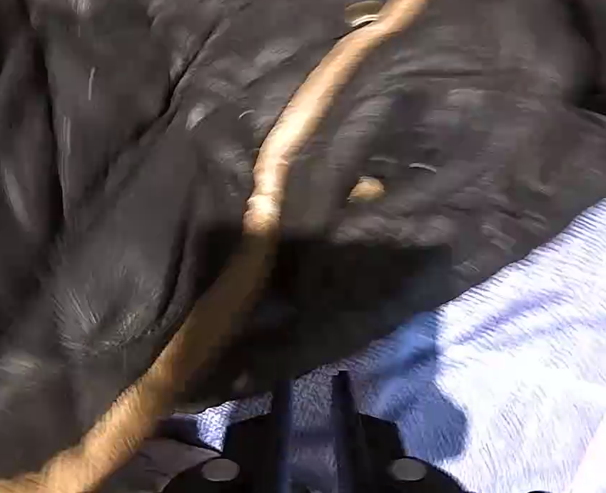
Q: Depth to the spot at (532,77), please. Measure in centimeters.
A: 11.1
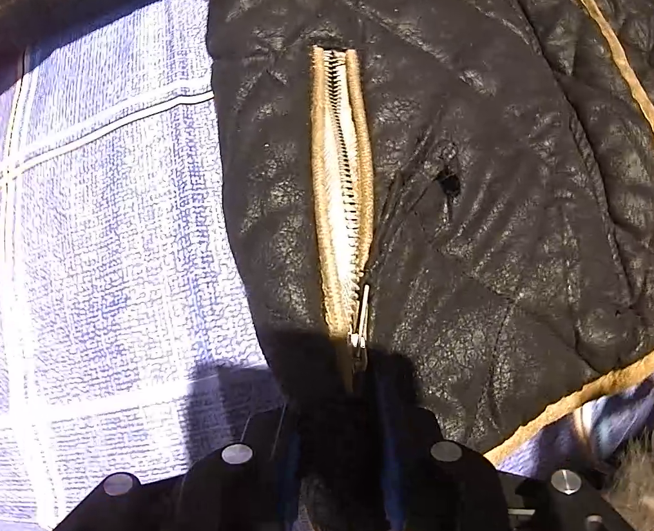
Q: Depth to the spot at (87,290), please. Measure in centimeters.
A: 17.7
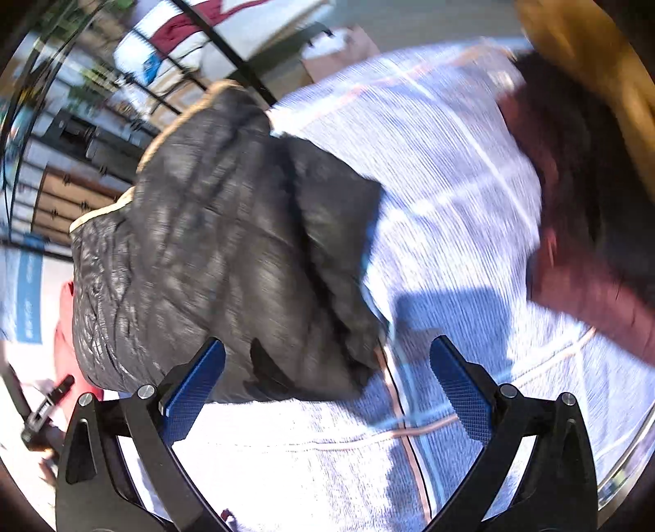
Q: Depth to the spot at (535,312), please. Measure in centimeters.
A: 15.0
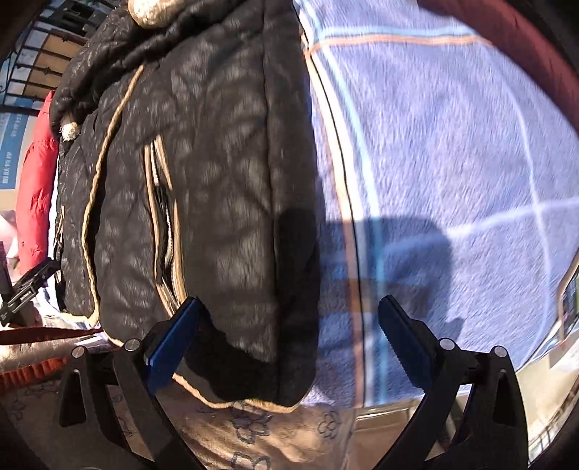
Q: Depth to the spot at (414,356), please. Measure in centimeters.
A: 6.4
